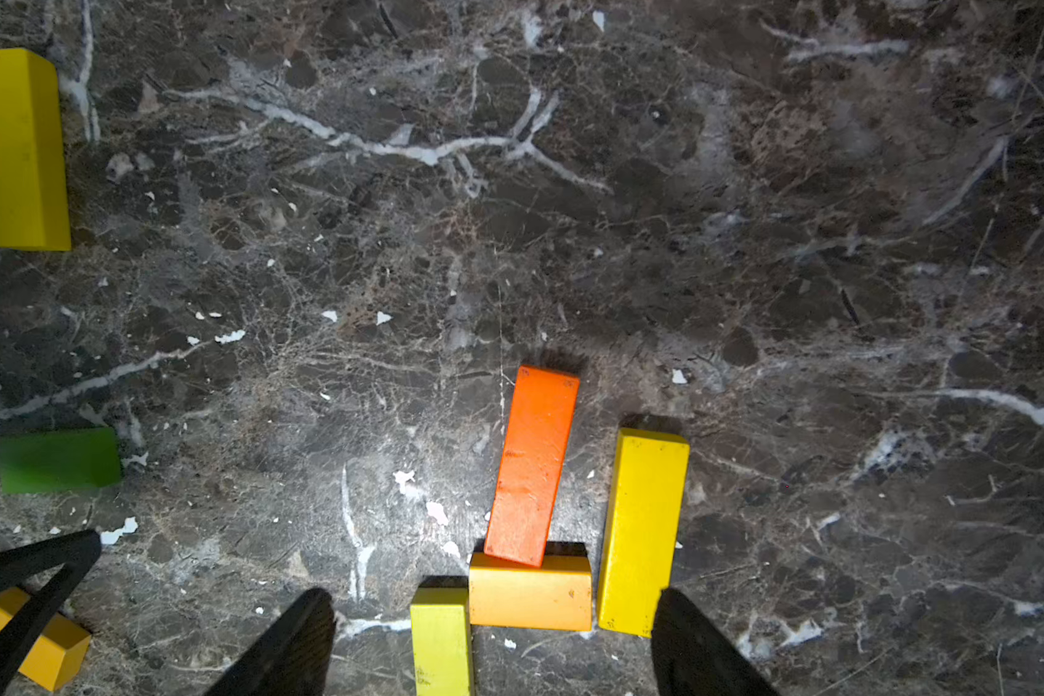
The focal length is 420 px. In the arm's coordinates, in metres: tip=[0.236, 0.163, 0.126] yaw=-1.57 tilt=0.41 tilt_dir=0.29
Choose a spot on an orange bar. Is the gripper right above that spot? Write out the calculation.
Orange bar: at (534, 467)
Going straight down, the gripper lands at: (518, 464)
Error right in the picture: about 0.008 m
Error up in the picture: about -0.001 m
Picture right, in the arm's axes = (cos(yaw), sin(yaw)) = (cos(-1.57), sin(-1.57)) = (0.001, -1.000)
Picture up, in the arm's axes = (-sin(yaw), cos(yaw)) = (1.000, 0.001)
Move = error right * picture right + error up * picture up = 0.008 * (0.001, -1.000) + (-0.001) * (1.000, 0.001) = (-0.001, -0.008) m
Goal = tip + move = (0.236, 0.163) + (-0.001, -0.008) = (0.235, 0.155) m
Distance to move = sqrt((-0.001)^2 + (-0.008)^2) = 0.008 m
Lined up (within 0.02 m)? 0.008 < 0.02, so yes
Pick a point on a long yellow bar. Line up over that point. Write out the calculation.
Long yellow bar: at (443, 661)
Going straight down, the gripper lands at: (518, 464)
Error right in the picture: about -0.037 m
Error up in the picture: about -0.098 m
Picture right, in the arm's axes = (cos(yaw), sin(yaw)) = (cos(-1.57), sin(-1.57)) = (0.001, -1.000)
Picture up, in the arm's axes = (-sin(yaw), cos(yaw)) = (1.000, 0.001)
Move = error right * picture right + error up * picture up = -0.037 * (0.001, -1.000) + (-0.098) * (1.000, 0.001) = (-0.098, 0.037) m
Goal = tip + move = (0.236, 0.163) + (-0.098, 0.037) = (0.138, 0.200) m
Distance to move = sqrt((-0.098)^2 + 0.037^2) = 0.105 m
Lined up before the move (within 0.02 m)? 0.105 >= 0.02, so no
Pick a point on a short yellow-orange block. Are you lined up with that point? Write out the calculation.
Short yellow-orange block: at (530, 597)
Going straight down, the gripper lands at: (518, 464)
Error right in the picture: about 0.007 m
Error up in the picture: about -0.062 m
Picture right, in the arm's axes = (cos(yaw), sin(yaw)) = (cos(-1.57), sin(-1.57)) = (0.001, -1.000)
Picture up, in the arm's axes = (-sin(yaw), cos(yaw)) = (1.000, 0.001)
Move = error right * picture right + error up * picture up = 0.007 * (0.001, -1.000) + (-0.062) * (1.000, 0.001) = (-0.062, -0.007) m
Goal = tip + move = (0.236, 0.163) + (-0.062, -0.007) = (0.174, 0.156) m
Distance to move = sqrt((-0.062)^2 + (-0.007)^2) = 0.062 m
Lined up (within 0.02 m)? 0.062 >= 0.02, so no
